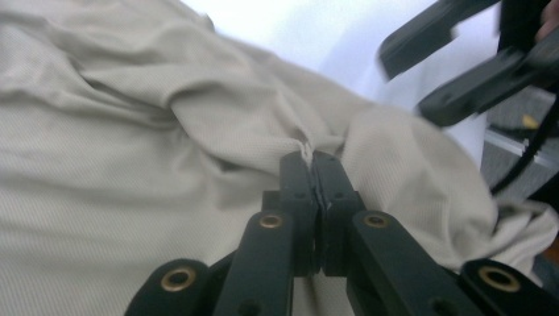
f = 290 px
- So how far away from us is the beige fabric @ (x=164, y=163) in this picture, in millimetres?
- About 132 millimetres.
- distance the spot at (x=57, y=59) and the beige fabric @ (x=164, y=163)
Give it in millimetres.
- About 96 millimetres, straight-line.
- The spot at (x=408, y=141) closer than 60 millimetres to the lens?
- no
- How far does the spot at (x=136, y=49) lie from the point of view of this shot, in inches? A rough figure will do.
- Close to 6 inches.
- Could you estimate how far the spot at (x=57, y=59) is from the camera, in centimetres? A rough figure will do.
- About 16 centimetres from the camera.
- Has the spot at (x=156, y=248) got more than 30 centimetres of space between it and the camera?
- no
